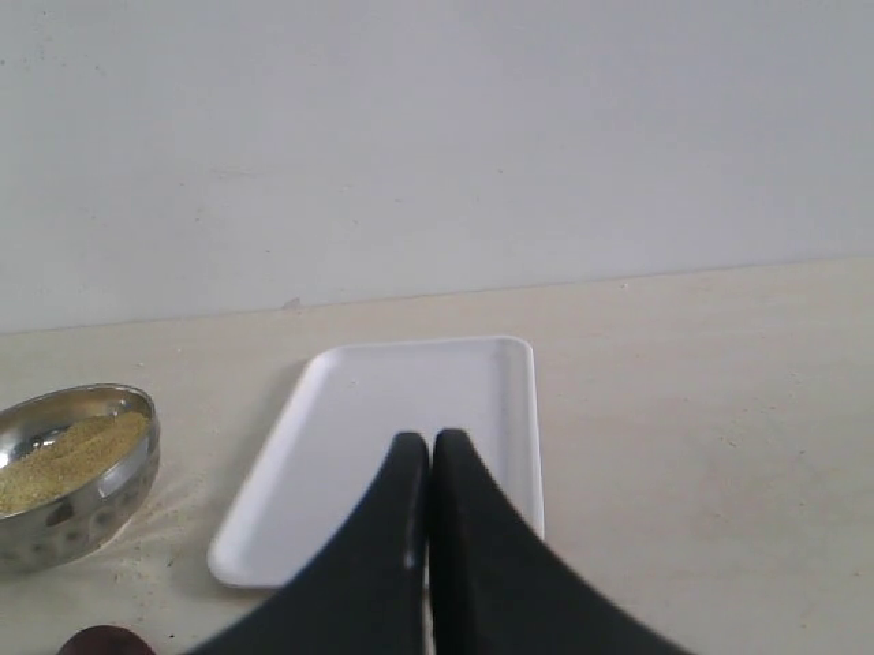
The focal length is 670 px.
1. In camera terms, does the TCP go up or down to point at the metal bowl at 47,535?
Down
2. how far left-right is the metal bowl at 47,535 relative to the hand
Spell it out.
Eight inches to the left
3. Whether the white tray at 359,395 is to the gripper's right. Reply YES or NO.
NO
